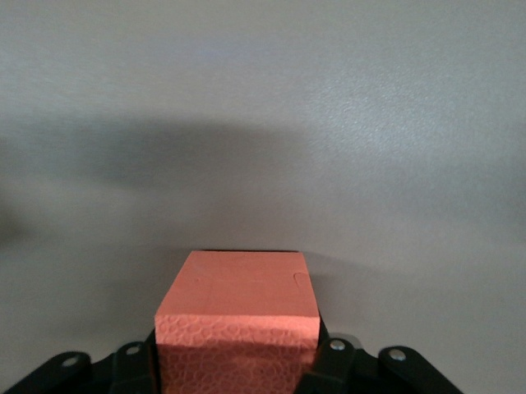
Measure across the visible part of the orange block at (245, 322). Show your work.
Actual size ~ 5.9 cm
Edge pixels: (155, 322), (319, 322)
Apparent size = 319 - 155 = 164 px
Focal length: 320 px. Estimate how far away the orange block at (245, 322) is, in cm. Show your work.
Depth = focal length * actual size / apparent size = 320 * 5.9 / 164 = 11.5 cm
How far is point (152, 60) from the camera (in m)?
0.156
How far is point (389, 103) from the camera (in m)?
0.158
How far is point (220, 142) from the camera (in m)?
0.164
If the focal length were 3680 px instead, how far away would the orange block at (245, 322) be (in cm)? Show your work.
Depth = focal length * actual size / apparent size = 3680 * 5.9 / 164 = 132.4 cm
